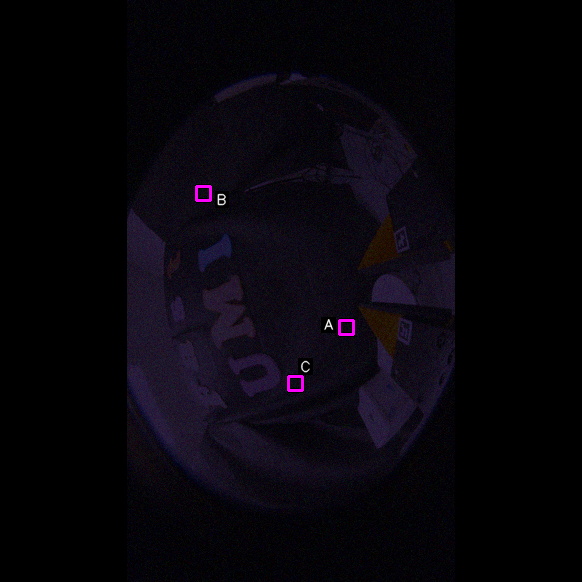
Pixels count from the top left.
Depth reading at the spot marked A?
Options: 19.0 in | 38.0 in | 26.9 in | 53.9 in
26.9 in
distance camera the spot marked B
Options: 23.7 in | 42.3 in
23.7 in
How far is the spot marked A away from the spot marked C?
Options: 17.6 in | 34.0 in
17.6 in
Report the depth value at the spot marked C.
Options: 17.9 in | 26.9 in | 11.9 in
26.9 in
